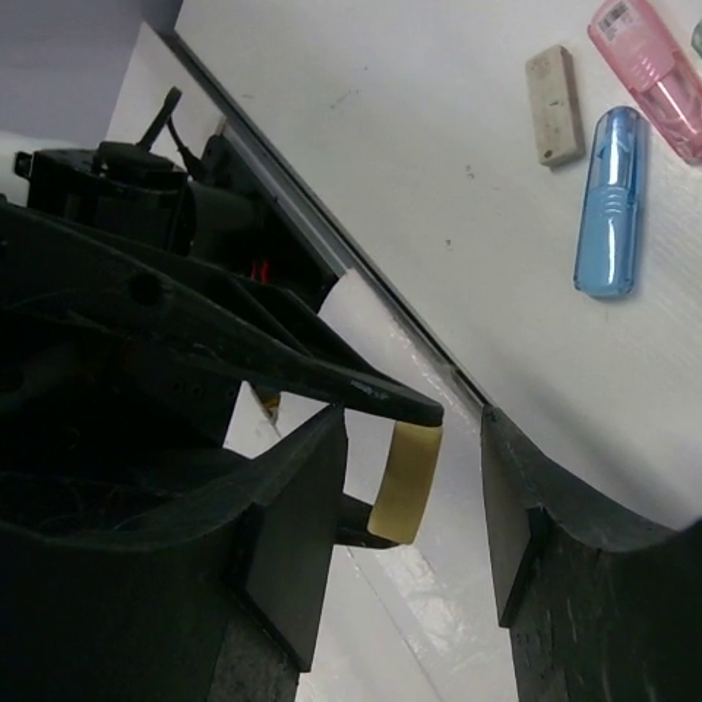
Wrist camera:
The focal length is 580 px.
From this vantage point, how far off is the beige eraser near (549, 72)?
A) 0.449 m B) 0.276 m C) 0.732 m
B

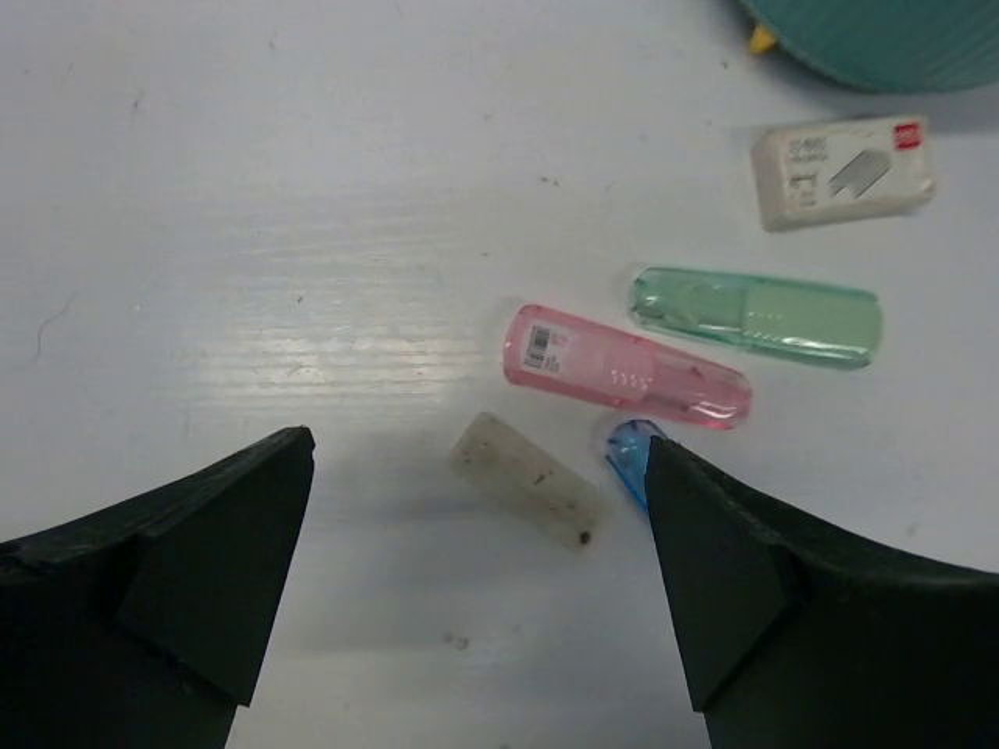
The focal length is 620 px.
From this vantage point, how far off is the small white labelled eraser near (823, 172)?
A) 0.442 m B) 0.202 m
B

